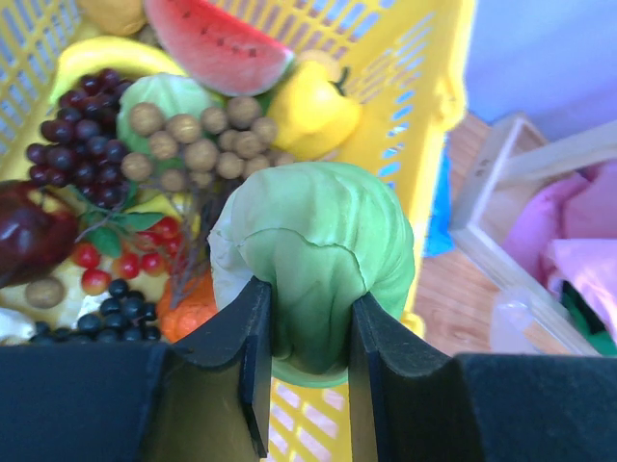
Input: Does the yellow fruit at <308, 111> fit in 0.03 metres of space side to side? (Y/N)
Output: N
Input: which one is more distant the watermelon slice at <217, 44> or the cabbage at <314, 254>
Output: watermelon slice
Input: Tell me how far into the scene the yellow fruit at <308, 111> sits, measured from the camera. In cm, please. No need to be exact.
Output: 31
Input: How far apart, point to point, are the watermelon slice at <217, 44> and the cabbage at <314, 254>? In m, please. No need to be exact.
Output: 0.30
